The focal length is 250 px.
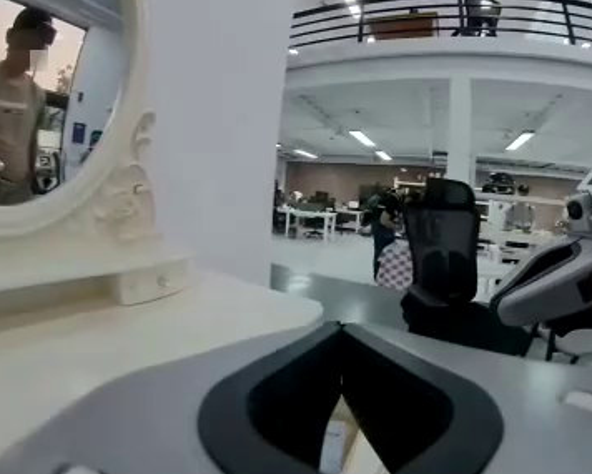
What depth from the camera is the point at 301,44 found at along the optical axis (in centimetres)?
304.7

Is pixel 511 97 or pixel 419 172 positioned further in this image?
pixel 419 172

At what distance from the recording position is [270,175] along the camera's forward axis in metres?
1.104

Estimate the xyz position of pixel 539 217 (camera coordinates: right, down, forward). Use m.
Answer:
(3.442, -0.169, 2.570)

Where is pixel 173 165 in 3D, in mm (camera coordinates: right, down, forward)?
(-349, -192, 671)

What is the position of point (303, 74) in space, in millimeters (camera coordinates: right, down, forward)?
(39, -2254, 3051)

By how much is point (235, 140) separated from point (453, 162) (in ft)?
7.698

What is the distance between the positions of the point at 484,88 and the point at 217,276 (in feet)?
10.762

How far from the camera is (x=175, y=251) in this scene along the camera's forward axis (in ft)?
1.961

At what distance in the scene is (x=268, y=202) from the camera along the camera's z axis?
1121mm

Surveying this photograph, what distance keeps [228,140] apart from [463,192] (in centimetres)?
132.1

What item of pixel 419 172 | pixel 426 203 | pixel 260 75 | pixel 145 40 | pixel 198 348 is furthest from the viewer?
pixel 419 172

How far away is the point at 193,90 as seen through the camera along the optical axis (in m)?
0.664

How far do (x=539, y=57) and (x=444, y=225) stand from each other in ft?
8.080

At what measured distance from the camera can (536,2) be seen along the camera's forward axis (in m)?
1.381

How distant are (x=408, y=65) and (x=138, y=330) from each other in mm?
3251

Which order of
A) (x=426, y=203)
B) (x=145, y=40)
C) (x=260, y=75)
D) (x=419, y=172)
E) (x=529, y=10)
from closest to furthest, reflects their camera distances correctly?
(x=145, y=40) < (x=260, y=75) < (x=426, y=203) < (x=529, y=10) < (x=419, y=172)

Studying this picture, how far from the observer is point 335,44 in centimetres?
282.9

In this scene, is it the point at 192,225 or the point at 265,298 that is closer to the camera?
the point at 265,298

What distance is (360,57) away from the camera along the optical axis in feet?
8.301

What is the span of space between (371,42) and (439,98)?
1226 mm

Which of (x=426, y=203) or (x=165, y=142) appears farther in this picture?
(x=426, y=203)

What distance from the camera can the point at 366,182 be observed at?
5334 millimetres
